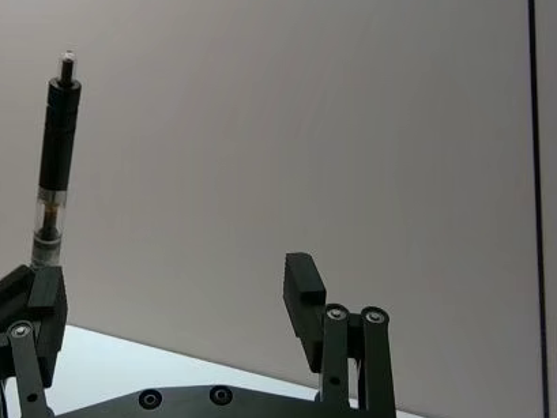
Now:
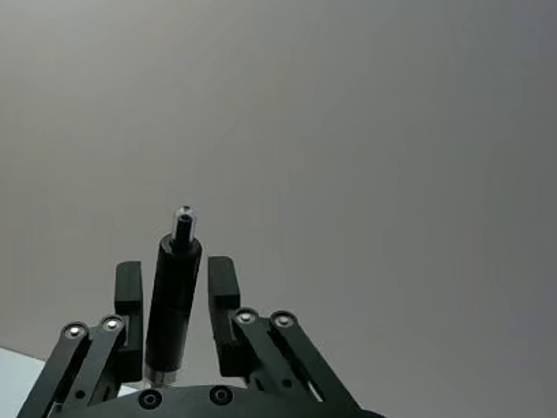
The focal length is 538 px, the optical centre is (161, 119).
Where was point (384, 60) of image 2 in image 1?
[297, 15]
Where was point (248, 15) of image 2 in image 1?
out of view
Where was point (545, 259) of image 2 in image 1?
[418, 193]
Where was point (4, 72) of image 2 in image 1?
out of view
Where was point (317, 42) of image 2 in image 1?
out of view
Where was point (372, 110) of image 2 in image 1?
[286, 60]
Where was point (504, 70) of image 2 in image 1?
[394, 26]
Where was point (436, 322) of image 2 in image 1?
[331, 251]
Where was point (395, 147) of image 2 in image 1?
[303, 94]
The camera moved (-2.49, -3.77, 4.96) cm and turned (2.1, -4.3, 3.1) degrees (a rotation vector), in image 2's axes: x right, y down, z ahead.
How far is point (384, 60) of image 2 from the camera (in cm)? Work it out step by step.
Match in image 1: (297, 15)
Lens distortion: small
With the camera's turn undone = (297, 15) rotated by (-2.1, 4.3, -3.1) degrees = (334, 25)
Parallax in x = 334 - 384 = -50 px
Pixels from centre = 334 - 161 = 173 px
Depth = (focal length · move right - pixels from centre · move ahead) / parallax = (538 · (-2.49) - 173 · 4.96) / (-50) = (-1339.62 - 858.08) / (-50) = -2197.7 / (-50) = 44.0 cm
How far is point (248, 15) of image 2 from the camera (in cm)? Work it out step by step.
Match in image 1: out of view, so can't triangulate
Estimated depth ≈ 49.7 cm
